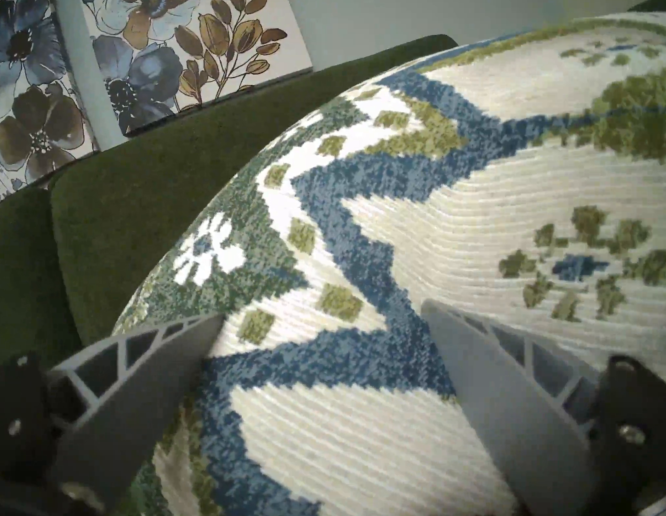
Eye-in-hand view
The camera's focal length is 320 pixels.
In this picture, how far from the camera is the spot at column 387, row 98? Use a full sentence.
From the viewpoint of this photo, the spot at column 387, row 98 is 13.2 centimetres away.
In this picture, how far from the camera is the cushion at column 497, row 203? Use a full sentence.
From the viewpoint of this photo, the cushion at column 497, row 203 is 9.9 centimetres away.
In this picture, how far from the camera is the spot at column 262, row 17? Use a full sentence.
From the viewpoint of this photo, the spot at column 262, row 17 is 86.0 centimetres away.
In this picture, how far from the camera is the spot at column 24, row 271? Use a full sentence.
From the viewpoint of this photo, the spot at column 24, row 271 is 51.2 centimetres away.
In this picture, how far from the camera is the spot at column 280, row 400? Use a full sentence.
From the viewpoint of this photo, the spot at column 280, row 400 is 9.3 centimetres away.
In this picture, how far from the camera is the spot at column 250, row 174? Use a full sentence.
From the viewpoint of this photo, the spot at column 250, row 174 is 15.5 centimetres away.
